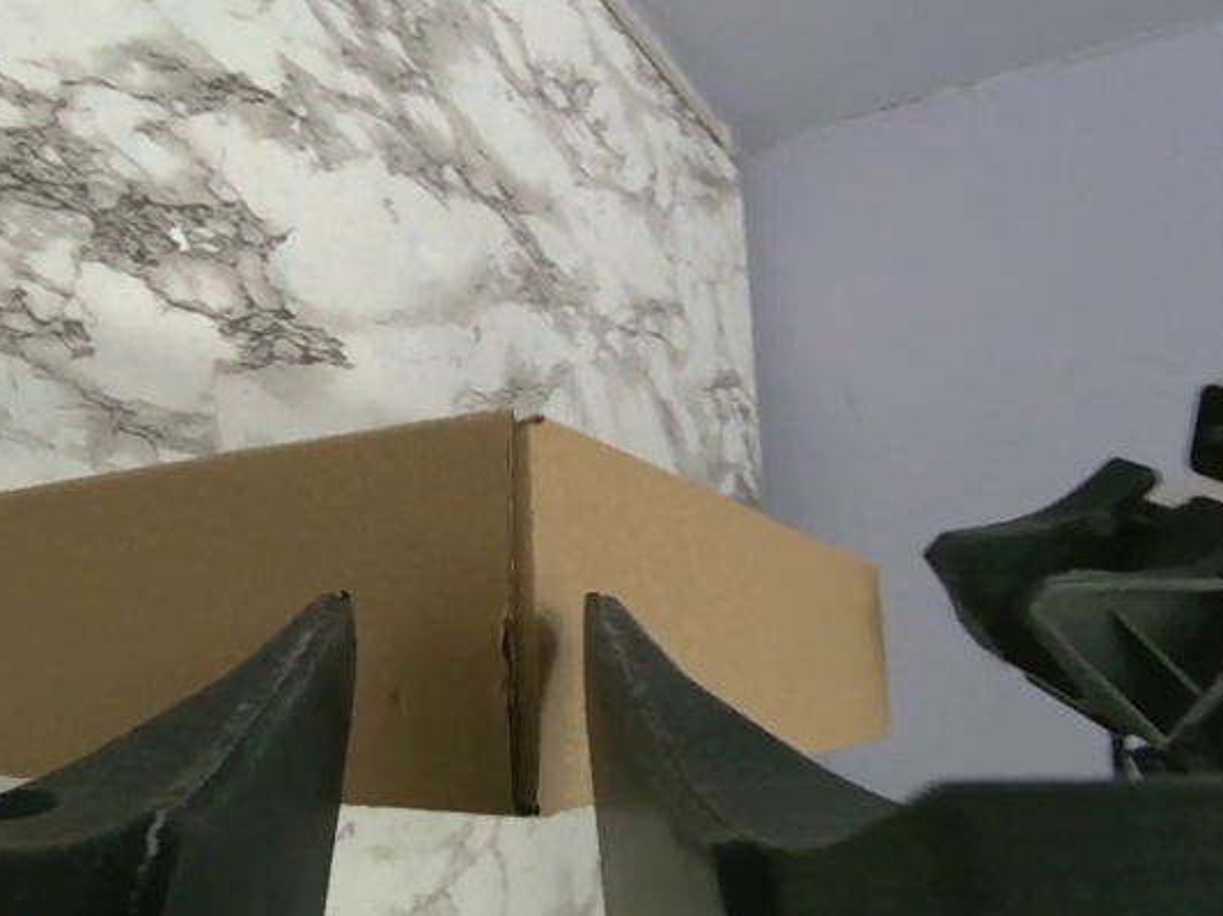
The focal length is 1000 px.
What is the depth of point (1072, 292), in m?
0.804
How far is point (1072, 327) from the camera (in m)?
0.801
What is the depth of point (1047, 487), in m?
0.798
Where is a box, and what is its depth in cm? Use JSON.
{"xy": [81, 593], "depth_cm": 19.7}
